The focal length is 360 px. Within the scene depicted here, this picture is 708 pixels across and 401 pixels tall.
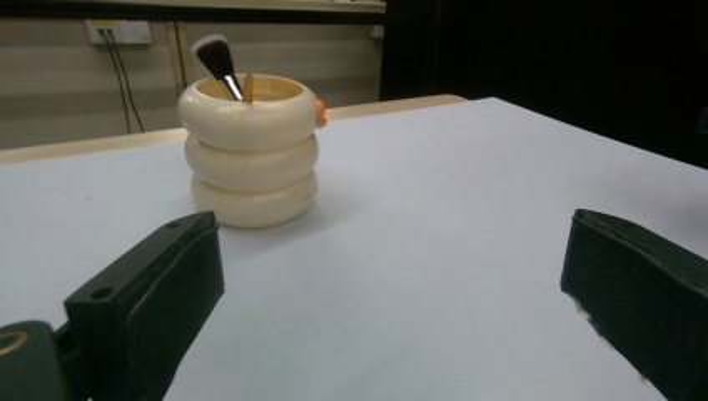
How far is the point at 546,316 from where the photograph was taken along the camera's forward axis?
0.236m

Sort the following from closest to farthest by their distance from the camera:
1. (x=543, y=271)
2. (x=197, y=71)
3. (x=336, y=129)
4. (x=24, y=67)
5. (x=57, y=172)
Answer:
(x=543, y=271) → (x=57, y=172) → (x=336, y=129) → (x=24, y=67) → (x=197, y=71)

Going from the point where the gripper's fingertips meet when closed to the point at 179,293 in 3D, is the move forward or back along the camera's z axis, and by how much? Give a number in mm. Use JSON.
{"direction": "back", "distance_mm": 42}

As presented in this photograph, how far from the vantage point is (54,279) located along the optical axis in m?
0.227

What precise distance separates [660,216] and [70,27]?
59.34 inches

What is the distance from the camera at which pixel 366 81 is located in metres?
1.981

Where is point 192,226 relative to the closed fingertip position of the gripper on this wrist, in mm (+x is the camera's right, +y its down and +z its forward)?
(-45, -2, -33)

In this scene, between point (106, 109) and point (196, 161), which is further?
point (106, 109)

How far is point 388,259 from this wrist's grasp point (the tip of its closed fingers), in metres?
0.162

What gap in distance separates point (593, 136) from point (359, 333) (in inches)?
21.04

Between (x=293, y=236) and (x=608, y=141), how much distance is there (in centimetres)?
51.7

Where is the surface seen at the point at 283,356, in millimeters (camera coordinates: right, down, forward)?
(-39, 84, 195)

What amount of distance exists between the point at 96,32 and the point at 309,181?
1271 millimetres

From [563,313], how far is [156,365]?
25.2 centimetres

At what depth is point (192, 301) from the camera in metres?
0.076

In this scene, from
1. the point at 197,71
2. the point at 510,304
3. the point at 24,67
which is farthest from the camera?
the point at 197,71

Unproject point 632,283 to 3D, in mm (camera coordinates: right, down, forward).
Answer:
(56, 17, 73)

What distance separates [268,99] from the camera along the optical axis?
0.313 meters

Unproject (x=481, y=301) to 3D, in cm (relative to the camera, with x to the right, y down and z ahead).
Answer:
(8.6, 6.8, 24.3)

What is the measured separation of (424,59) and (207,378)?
1.551 metres

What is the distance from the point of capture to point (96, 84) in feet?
3.972

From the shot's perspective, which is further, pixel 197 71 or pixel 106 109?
pixel 197 71

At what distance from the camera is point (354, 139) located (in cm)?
46.3

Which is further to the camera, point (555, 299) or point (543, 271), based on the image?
point (543, 271)

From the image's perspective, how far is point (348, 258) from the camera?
26.8cm

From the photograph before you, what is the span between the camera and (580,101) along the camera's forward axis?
41.52 inches

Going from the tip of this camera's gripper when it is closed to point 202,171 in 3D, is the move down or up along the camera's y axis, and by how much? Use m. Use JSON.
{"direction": "up", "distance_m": 0.028}
